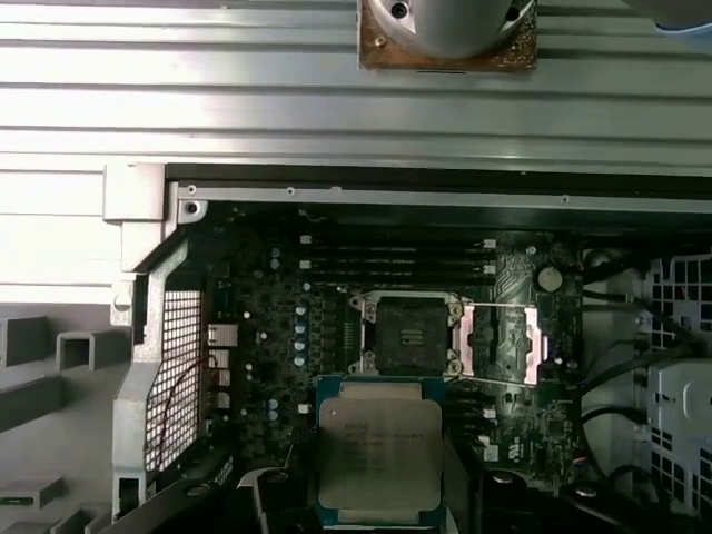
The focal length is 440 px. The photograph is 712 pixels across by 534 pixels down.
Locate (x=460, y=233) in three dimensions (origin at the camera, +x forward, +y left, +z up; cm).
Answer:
(36.7, -8.8, 3.2)

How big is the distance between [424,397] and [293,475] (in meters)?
0.063

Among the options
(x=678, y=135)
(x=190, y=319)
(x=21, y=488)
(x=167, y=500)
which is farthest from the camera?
(x=678, y=135)

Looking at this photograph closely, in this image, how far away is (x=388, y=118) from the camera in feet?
1.302

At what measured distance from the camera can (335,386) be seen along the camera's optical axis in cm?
15.4

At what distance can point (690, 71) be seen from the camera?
1.303 ft

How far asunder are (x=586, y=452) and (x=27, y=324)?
47.2 centimetres

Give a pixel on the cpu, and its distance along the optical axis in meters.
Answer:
(379,452), 0.151 meters

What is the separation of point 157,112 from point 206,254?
196 millimetres

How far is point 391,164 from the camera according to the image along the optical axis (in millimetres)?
395

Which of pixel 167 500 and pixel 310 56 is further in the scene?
pixel 310 56

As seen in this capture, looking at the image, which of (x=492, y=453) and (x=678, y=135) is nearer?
(x=492, y=453)

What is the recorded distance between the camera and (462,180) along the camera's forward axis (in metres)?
0.220

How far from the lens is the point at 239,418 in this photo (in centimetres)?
36.2

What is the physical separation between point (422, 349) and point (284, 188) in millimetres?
200

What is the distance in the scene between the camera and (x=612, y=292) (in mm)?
384

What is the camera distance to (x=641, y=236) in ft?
1.233

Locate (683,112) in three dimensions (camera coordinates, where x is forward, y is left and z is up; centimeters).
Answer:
(39.6, -29.9, 14.4)
